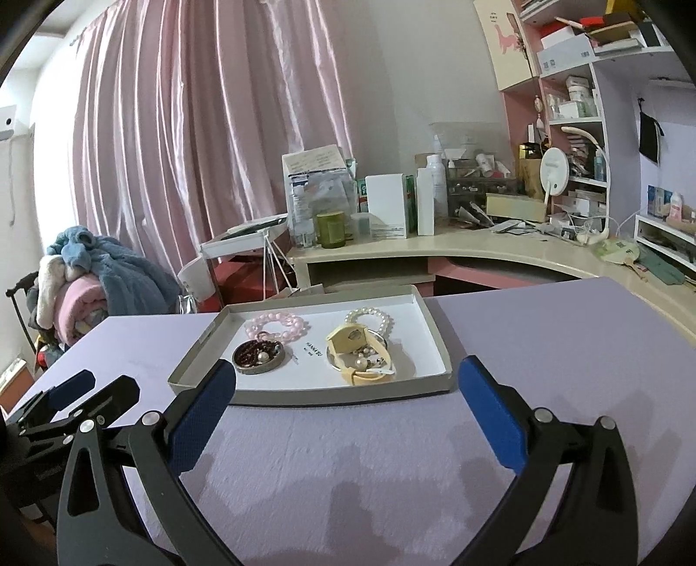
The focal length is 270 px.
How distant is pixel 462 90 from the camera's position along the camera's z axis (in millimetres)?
840

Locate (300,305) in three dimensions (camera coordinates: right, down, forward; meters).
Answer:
(-0.070, 0.034, 0.397)

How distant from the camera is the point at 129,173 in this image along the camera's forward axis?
0.909 meters

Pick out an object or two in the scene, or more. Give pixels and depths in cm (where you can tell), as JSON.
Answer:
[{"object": "white pearl bracelet", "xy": [370, 315]}, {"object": "shallow grey box lid", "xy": [305, 393], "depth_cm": 22.0}, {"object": "silver bangle", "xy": [383, 341]}, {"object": "pink bead bracelet", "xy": [279, 327]}, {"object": "pale yellow watch", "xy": [348, 341], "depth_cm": 28.6}, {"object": "round metal dish", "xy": [258, 357], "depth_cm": 29.8}]

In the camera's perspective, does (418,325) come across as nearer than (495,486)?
No

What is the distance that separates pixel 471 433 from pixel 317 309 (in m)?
0.276

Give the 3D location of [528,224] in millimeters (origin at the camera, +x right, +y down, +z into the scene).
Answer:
(594, -193, 720)

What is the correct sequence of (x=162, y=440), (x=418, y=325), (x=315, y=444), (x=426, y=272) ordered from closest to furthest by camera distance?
(x=162, y=440)
(x=315, y=444)
(x=418, y=325)
(x=426, y=272)

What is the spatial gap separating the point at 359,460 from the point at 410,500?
5.3 centimetres

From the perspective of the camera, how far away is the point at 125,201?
95.6 centimetres

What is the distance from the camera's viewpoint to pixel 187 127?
31.68 inches

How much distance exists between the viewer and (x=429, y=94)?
861 millimetres

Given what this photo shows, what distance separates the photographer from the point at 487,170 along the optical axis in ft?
2.805

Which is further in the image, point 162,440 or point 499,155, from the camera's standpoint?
point 499,155

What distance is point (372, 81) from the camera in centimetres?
84.8

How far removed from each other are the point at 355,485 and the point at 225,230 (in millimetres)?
1081

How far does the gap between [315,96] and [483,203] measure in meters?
0.772

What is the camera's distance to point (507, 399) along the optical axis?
0.071 meters
